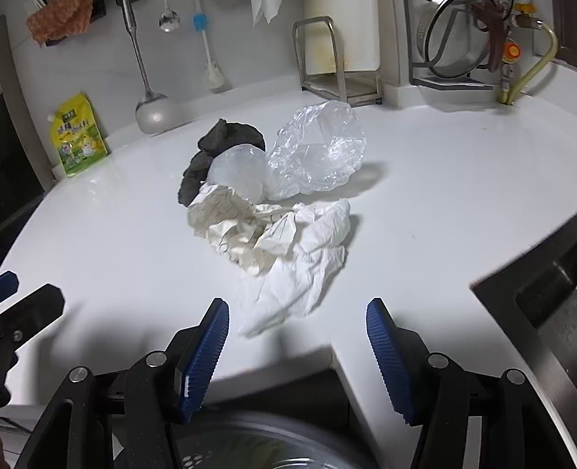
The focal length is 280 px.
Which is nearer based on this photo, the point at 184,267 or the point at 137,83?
the point at 184,267

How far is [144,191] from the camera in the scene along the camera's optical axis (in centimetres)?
33.9

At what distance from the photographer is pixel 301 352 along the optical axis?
14.4 cm

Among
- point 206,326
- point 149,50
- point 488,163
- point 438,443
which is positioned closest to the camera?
point 438,443

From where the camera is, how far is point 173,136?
50.9 centimetres

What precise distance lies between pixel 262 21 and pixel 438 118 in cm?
42.5

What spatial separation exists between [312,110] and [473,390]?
20.8cm

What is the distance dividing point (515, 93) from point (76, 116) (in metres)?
0.986

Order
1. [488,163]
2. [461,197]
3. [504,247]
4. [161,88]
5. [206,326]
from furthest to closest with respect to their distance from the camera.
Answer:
[161,88] > [488,163] > [461,197] > [504,247] > [206,326]

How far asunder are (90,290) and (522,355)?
0.335m

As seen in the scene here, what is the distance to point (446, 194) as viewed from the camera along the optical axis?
0.739ft

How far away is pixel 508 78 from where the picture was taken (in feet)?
1.227

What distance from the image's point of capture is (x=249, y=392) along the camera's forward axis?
0.520 feet

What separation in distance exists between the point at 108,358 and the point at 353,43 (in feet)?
1.556

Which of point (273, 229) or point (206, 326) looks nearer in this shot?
point (206, 326)

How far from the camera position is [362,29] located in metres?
0.309

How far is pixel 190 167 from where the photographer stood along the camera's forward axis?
0.873 ft

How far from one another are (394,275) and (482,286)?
0.204 ft

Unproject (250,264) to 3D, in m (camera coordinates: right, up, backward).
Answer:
(-0.024, -0.019, -0.176)

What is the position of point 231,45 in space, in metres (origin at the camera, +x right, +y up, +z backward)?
(-0.128, 0.416, -0.506)

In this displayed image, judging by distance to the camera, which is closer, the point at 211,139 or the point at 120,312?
the point at 120,312

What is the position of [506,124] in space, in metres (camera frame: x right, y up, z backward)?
(0.371, 0.193, -0.344)

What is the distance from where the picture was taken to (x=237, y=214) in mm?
174
